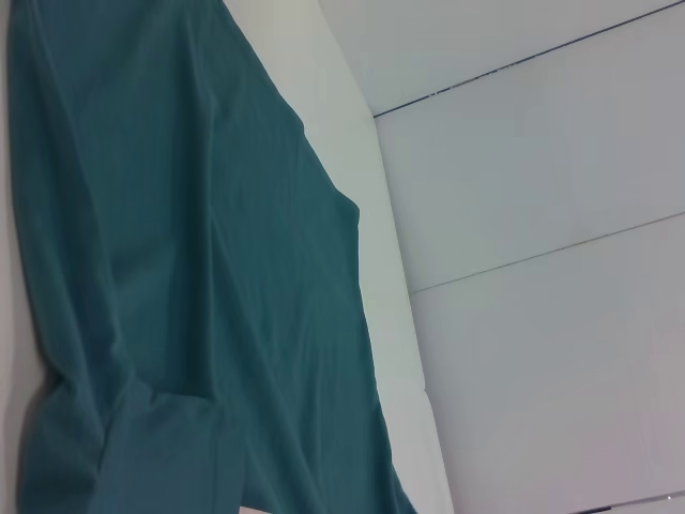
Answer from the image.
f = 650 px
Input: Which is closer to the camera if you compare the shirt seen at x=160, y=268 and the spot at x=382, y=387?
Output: That would be the shirt seen at x=160, y=268.
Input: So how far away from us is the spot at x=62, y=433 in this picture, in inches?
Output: 8.9 inches from the camera.
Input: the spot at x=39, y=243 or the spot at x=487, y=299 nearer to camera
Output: Closer: the spot at x=39, y=243
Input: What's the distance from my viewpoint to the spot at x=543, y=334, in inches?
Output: Somewhere near 38.5 inches.
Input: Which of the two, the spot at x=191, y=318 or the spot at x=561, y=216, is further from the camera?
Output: The spot at x=561, y=216 is more distant.
